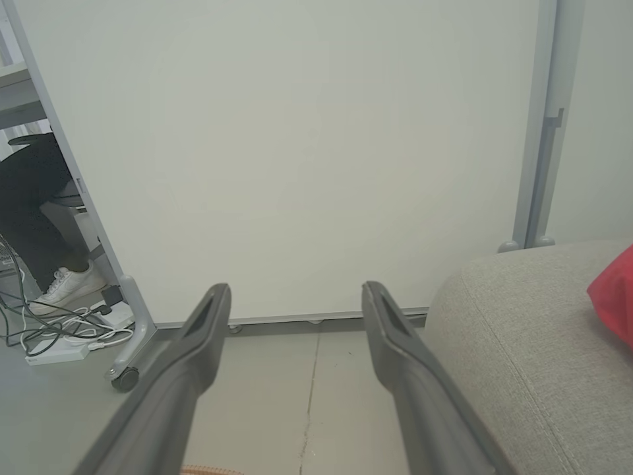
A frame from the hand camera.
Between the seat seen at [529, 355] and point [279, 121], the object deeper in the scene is point [279, 121].
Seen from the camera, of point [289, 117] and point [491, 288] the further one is point [289, 117].
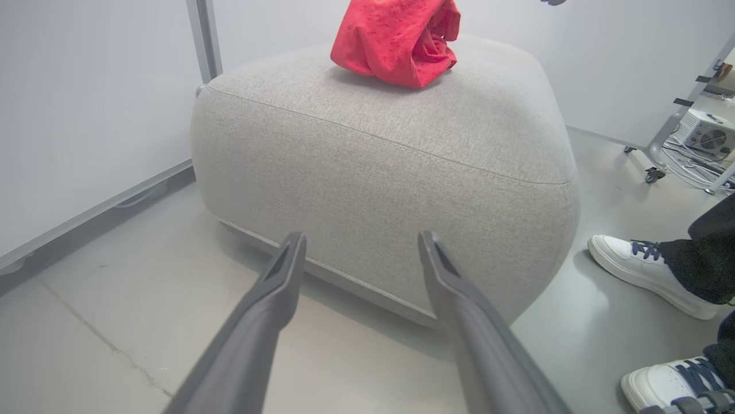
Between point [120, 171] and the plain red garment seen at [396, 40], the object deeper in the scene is point [120, 171].
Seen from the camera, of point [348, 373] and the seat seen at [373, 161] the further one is point [348, 373].
